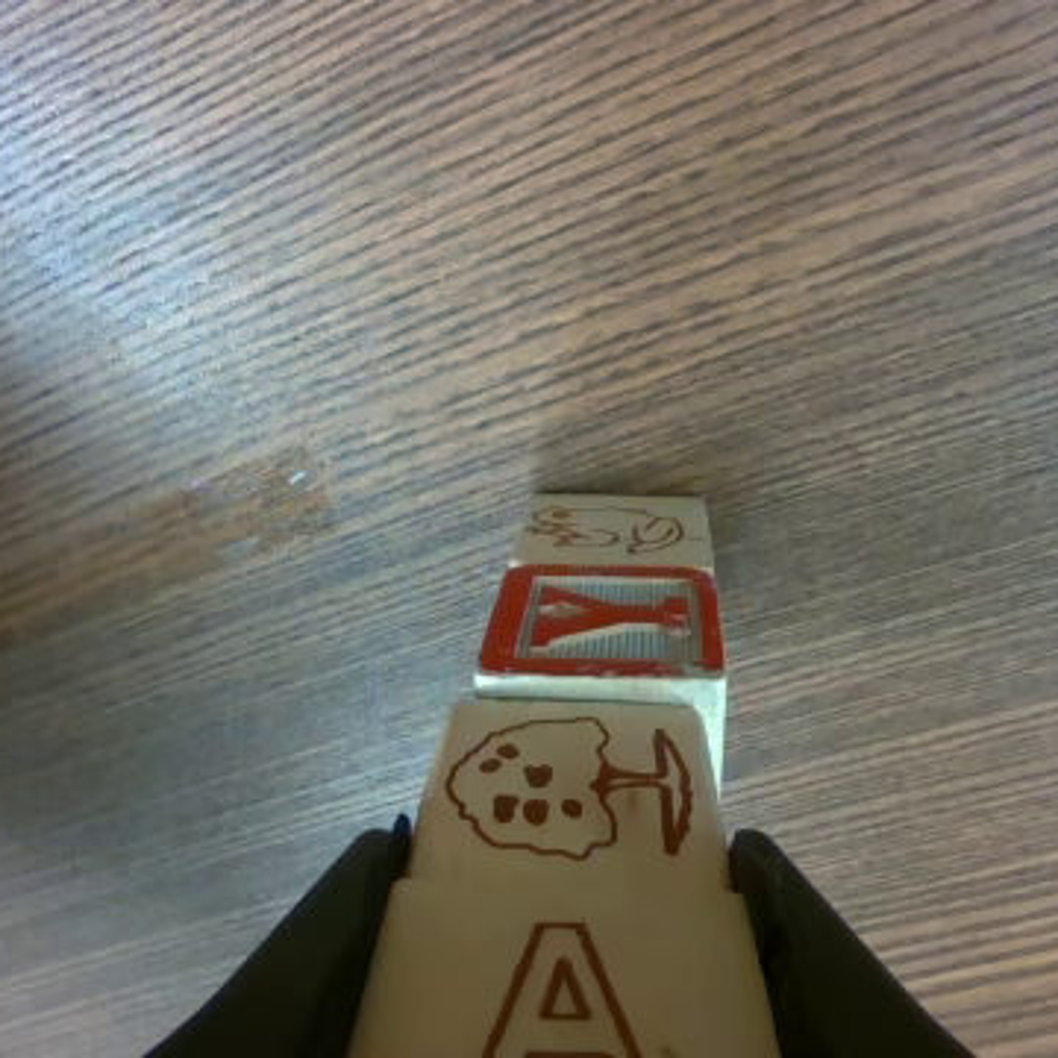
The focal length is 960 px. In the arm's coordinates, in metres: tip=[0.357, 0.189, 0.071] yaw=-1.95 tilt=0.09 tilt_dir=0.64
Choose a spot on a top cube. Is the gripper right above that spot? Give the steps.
Top cube: pixel (586, 530)
Where the gripper would land: (603, 552)
Error right in the image ≈ -0.002 m
Error up in the image ≈ 0.011 m
Image right, in the arm's axes = (cos(yaw), sin(yaw)) = (cos(-1.95), sin(-1.95)) = (-0.370, -0.929)
Image up, in the arm's axes = (-sin(yaw), cos(yaw)) = (0.929, -0.370)
Move = error right * image right + error up * image up = -0.002 * (-0.370, -0.929) + 0.011 * (0.929, -0.370) = (0.011, -0.002) m
Target = tip + move = (0.357, 0.189) + (0.011, -0.002) = (0.368, 0.187) m
Distance to move = sqrt(0.011^2 + (-0.002)^2) = 0.011 m
Lined up (within 0.02 m)? 0.011 < 0.02, so yes
